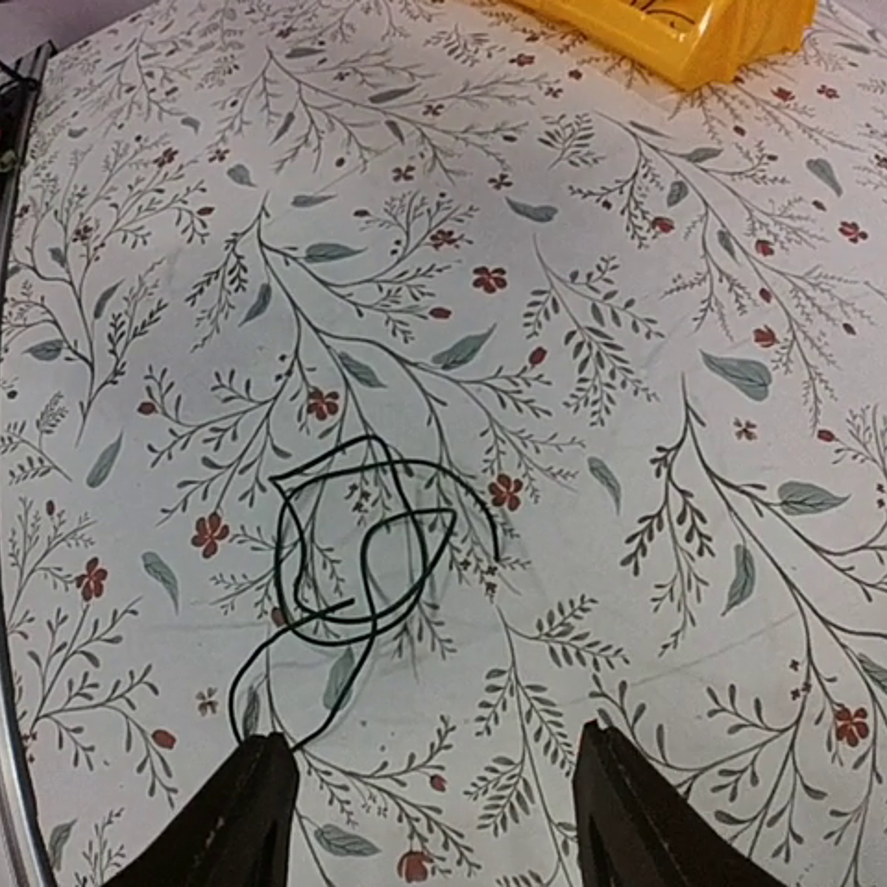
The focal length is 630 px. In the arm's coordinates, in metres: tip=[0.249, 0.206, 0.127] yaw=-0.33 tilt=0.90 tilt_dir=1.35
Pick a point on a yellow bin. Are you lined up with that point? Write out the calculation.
Yellow bin: pixel (697, 41)
Going straight down, the gripper lands at: (477, 742)
Gap right in the picture ~ 0.150 m
Gap up in the picture ~ 0.327 m
Picture right, in the arm's axes = (cos(yaw), sin(yaw)) = (cos(-0.33), sin(-0.33)) = (0.946, -0.324)
Picture up, in the arm's axes = (-sin(yaw), cos(yaw)) = (0.324, 0.946)
Move = gap right * picture right + gap up * picture up = 0.150 * (0.946, -0.324) + 0.327 * (0.324, 0.946) = (0.248, 0.261) m
New position = tip + move = (0.249, 0.206) + (0.248, 0.261) = (0.497, 0.467) m
Length of the move = sqrt(0.248**2 + 0.261**2) = 0.360 m
Lined up (within 0.02 m)? 0.360 >= 0.02, so no
